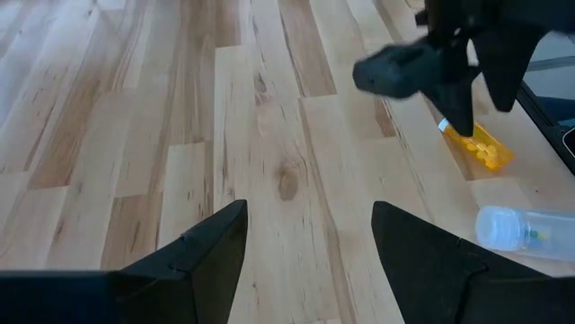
(1) Where is the bottle at <534, 233> left-right relative to the gripper fingers, and how far? Answer in a sentence.
Solution: It comes to 0.167 m right.
(2) Camera frame question: should the TCP go up or down to point at the bottle at <534, 233>? Tell me briefly.
Solution: Down, as the camera sees it.
(3) What forward distance along the gripper's axis separates the fingertips from the bottle at <534, 233>? Tell me briefly.
Solution: Close to 0.084 m.
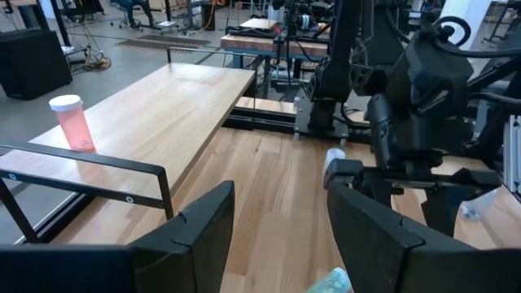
(4) Where is the small pink medicine bottle left-right relative to the gripper fingers, and how far? Answer in a sentence.
Solution: It comes to 0.202 m left.
(5) What forward distance along the gripper's axis separates the fingertips from the small pink medicine bottle? Tell me briefly.
Solution: Close to 0.157 m.
